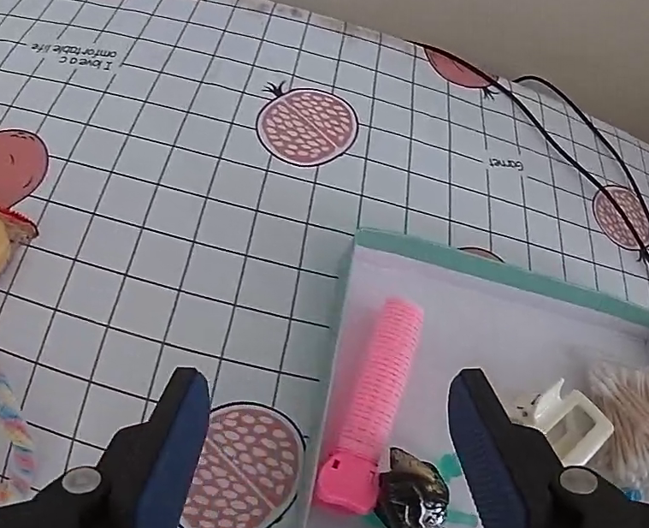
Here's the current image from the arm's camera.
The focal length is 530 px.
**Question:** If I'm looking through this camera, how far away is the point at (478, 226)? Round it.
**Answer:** 12 inches

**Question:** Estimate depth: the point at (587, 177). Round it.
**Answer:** 13 inches

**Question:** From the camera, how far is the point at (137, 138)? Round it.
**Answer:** 11 inches

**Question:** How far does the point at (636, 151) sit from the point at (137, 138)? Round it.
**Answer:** 15 inches

